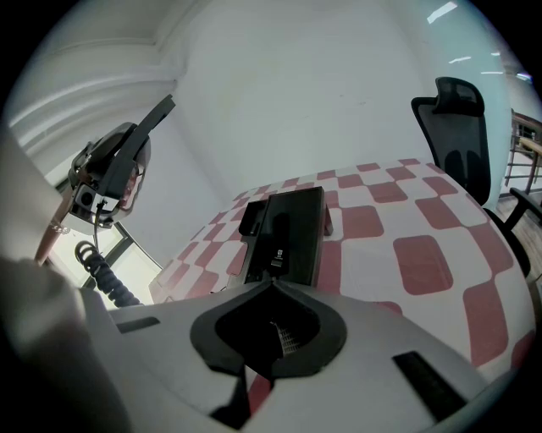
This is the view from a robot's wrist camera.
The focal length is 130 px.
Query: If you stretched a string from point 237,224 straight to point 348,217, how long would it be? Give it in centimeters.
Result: 30.1
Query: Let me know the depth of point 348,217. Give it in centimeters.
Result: 21.5
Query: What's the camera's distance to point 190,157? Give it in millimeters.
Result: 1243
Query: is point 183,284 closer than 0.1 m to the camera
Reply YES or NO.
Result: NO
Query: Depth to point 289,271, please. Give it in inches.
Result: 4.5
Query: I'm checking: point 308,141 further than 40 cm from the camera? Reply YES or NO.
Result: YES
